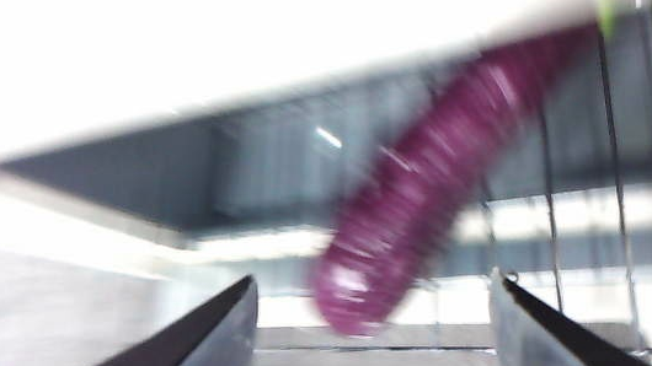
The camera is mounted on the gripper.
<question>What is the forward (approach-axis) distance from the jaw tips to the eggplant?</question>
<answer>2.1 inches</answer>
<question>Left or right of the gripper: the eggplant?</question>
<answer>right</answer>
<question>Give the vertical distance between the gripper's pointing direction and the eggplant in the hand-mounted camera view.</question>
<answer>0.3 inches up</answer>
